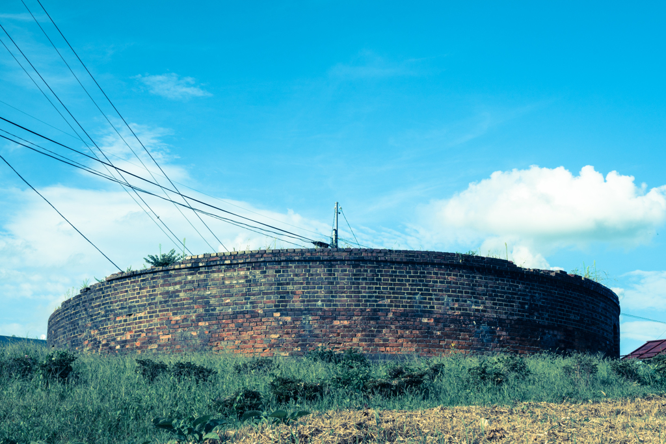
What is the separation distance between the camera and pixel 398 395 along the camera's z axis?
310 inches

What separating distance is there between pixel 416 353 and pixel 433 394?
10.7 ft

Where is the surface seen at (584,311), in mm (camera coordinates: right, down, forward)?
(6651, 2358, 13727)

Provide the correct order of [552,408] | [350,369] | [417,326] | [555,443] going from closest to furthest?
[555,443], [552,408], [350,369], [417,326]

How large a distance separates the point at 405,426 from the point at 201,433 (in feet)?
7.09

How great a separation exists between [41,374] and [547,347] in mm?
10998

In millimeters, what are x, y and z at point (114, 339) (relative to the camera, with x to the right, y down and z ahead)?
(-5435, 2916, 12922)

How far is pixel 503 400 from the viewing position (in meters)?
7.78

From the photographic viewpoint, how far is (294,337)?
11.4 meters

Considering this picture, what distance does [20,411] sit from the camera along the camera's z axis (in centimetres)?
717

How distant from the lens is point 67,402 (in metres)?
7.66

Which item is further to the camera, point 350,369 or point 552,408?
point 350,369

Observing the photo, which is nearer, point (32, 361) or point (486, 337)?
point (32, 361)

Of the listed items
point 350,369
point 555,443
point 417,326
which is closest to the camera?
point 555,443

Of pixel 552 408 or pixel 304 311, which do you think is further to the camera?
pixel 304 311

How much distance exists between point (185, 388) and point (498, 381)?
524 cm

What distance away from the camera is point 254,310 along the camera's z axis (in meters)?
11.8

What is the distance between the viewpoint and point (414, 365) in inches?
394

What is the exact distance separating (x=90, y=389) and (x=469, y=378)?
6.29 m

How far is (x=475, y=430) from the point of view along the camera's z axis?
225 inches

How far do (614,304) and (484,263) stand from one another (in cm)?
605

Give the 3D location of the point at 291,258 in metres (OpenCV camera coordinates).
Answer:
(-0.97, 0.84, 11.97)

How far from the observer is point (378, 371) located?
9.45 meters
